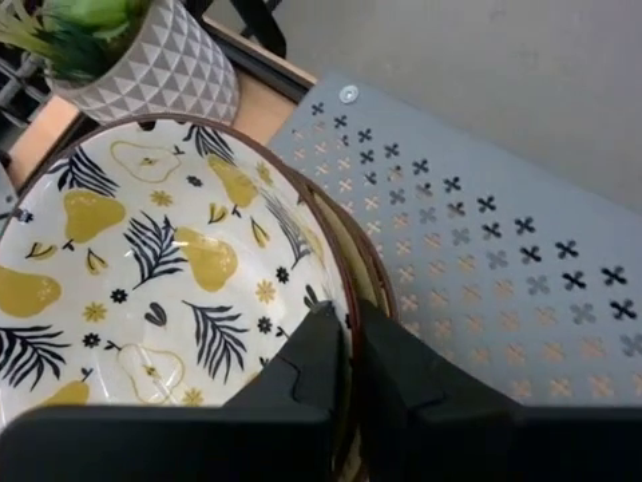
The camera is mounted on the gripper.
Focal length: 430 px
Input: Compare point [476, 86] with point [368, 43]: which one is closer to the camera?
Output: Point [476, 86]
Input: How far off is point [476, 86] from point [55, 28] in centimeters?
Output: Roughly 112.1 centimetres
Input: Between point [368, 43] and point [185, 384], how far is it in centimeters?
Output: Roughly 143.5 centimetres
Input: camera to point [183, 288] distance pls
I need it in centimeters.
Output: Roughly 14.3 centimetres
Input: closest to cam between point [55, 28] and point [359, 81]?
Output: Point [359, 81]
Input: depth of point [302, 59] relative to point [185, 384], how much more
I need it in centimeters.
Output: Roughly 133.6 centimetres
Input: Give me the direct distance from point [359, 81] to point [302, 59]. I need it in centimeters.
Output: Roughly 138.7 centimetres
